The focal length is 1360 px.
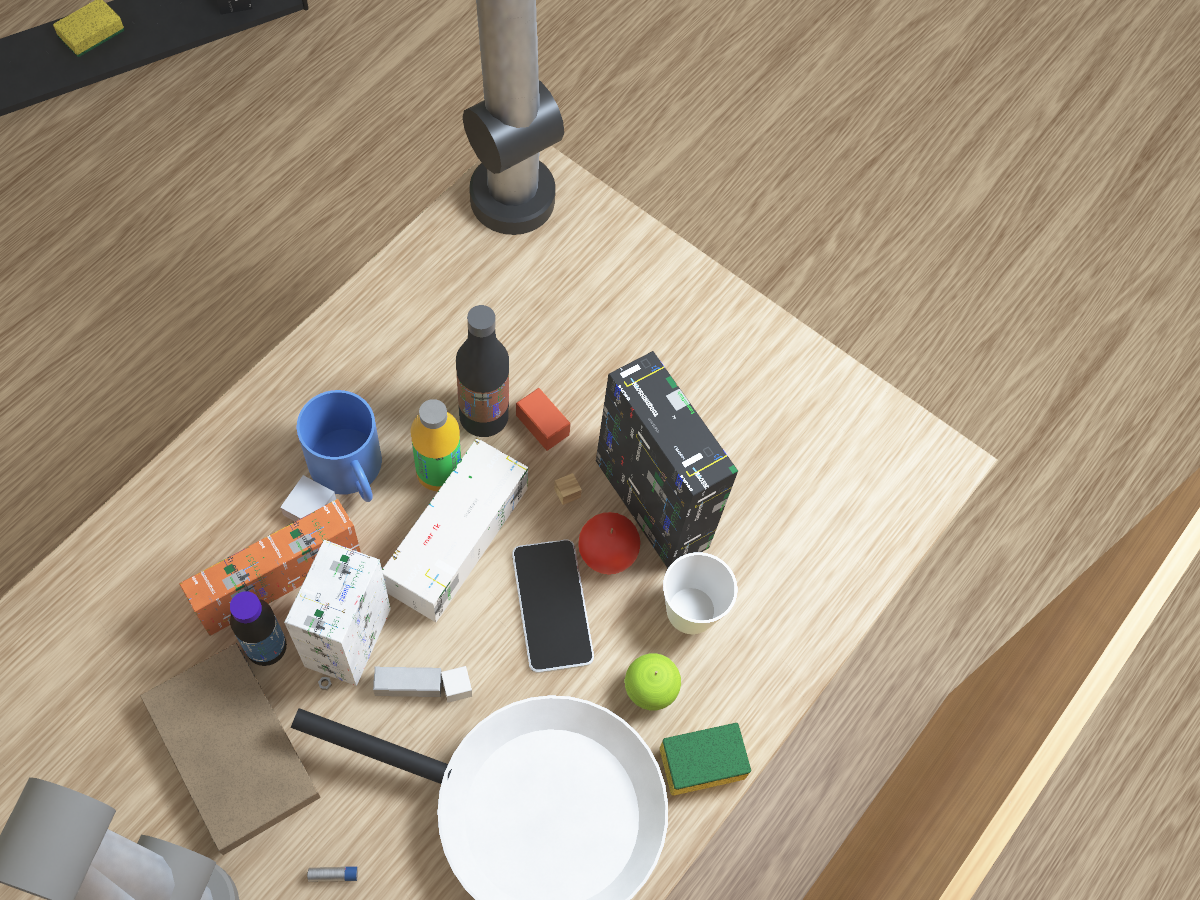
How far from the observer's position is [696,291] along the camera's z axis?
1755mm

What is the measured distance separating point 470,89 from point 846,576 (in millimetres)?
1562

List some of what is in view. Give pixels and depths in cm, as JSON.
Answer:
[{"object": "box", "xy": [267, 565], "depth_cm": 147.0}]

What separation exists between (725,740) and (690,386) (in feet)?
1.487

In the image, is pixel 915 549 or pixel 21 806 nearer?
pixel 21 806

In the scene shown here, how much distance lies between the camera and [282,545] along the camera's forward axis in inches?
58.29

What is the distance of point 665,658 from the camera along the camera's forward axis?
58.80 inches

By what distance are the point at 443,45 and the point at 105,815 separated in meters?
2.033

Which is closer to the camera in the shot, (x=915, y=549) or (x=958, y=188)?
(x=915, y=549)

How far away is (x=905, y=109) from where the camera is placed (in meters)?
2.817

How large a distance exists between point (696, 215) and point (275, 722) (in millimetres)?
1524

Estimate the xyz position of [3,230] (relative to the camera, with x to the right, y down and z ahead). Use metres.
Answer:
(-1.116, -0.411, 2.553)

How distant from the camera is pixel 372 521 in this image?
5.218 ft

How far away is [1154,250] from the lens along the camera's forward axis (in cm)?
270.5

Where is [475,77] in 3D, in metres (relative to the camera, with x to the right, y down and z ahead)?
(-0.254, -0.759, 2.780)

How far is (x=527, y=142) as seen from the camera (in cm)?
162.9

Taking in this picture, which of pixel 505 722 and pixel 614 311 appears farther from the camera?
pixel 614 311

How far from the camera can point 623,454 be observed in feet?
5.023
